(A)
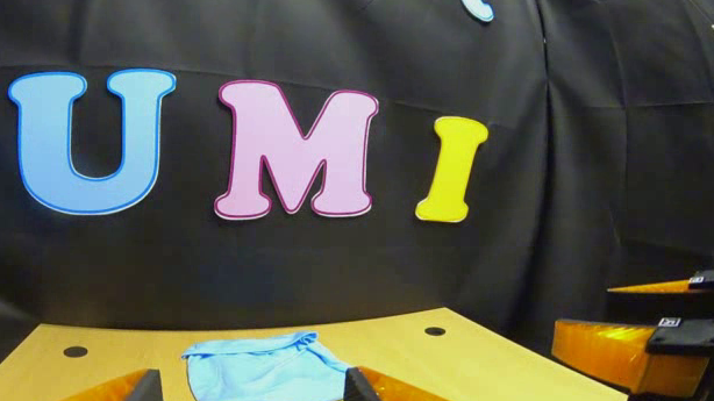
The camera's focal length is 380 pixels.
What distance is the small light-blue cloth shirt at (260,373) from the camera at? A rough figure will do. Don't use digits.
sixty-one centimetres
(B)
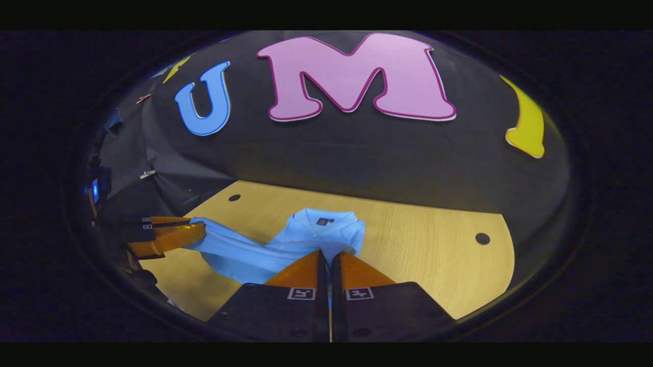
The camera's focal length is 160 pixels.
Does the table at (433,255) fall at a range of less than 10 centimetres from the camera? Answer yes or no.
no
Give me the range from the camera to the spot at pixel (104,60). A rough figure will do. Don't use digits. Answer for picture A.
fifty-five centimetres
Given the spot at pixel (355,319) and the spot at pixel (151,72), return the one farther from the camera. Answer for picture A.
the spot at pixel (355,319)
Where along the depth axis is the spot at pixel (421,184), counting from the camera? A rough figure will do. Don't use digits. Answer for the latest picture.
thirty-five centimetres
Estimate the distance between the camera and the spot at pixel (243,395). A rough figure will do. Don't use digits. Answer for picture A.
fifty-two centimetres
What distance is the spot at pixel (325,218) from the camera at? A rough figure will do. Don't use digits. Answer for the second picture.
forty-one centimetres
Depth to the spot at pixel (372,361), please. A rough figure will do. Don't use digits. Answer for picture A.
seventy centimetres
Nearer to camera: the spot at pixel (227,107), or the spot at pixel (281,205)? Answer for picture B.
the spot at pixel (227,107)
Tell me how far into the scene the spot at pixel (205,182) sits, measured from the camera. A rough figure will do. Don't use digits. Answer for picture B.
sixty centimetres
